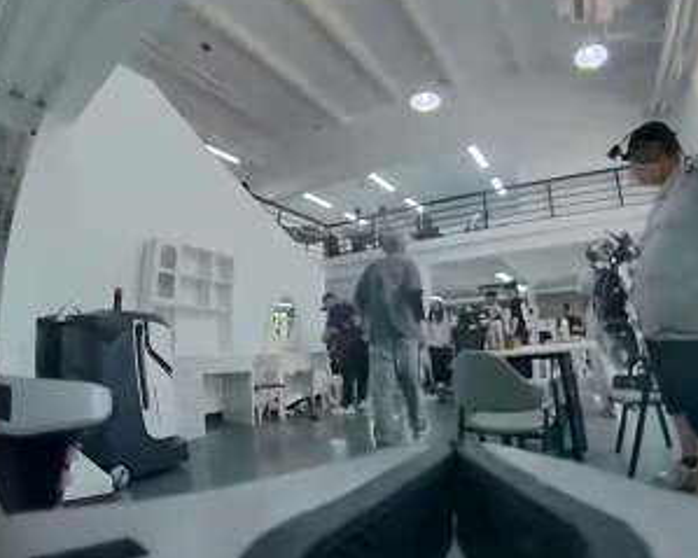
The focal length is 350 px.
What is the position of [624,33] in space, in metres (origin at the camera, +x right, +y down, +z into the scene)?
(4.092, -4.045, 3.714)

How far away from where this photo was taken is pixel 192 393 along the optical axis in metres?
3.546

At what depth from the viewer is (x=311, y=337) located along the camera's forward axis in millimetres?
5773

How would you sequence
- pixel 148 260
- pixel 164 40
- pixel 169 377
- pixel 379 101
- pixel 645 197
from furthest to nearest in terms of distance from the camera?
pixel 379 101 → pixel 164 40 → pixel 645 197 → pixel 148 260 → pixel 169 377

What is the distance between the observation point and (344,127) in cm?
870.8

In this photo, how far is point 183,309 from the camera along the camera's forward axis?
4.022m

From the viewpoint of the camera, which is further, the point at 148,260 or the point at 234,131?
the point at 234,131

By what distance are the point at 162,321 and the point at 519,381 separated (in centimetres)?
252.7

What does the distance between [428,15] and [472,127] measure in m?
2.566

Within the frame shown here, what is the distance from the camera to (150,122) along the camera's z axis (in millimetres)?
4015

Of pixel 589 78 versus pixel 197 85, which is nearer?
pixel 589 78

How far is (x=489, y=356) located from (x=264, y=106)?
838.2cm

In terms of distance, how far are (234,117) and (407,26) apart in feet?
15.109

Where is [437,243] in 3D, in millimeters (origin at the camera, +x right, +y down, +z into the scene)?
(1805, -729, 7095)

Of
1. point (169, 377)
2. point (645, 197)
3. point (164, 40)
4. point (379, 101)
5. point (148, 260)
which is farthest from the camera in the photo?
point (379, 101)

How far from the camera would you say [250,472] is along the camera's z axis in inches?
98.71

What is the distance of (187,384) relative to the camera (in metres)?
3.524

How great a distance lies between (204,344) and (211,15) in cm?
547.8

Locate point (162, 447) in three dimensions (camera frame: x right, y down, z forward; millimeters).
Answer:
(-1382, 1167, 2409)

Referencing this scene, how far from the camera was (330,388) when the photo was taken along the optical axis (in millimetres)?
5418

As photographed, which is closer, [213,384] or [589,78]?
[213,384]

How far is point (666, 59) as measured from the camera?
346.6 centimetres

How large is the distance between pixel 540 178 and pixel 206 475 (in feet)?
22.471
